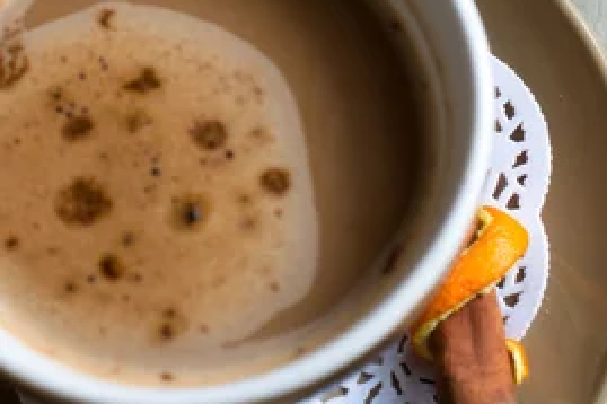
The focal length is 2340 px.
For this image, determine the depth of the white paper doily under cup at (364, 398). Reply in plain English. -> It's 41.0 cm away.
what is distance of the orange peel slice at (474, 274) to the camera
Reply in plain English. -> Looks like 40.6 cm.
Tell me the distance from the viewpoint to the cinnamon stick on saucer at (477, 402). Reply in plain English. -> The camera is 39.5 cm from the cinnamon stick on saucer at (477, 402).
